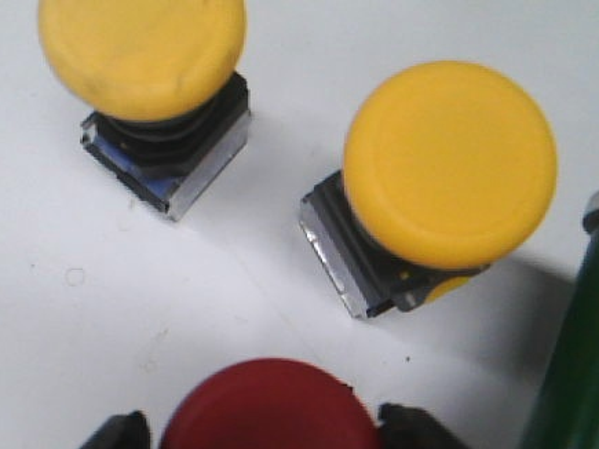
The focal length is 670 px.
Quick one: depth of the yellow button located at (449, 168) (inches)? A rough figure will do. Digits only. 5
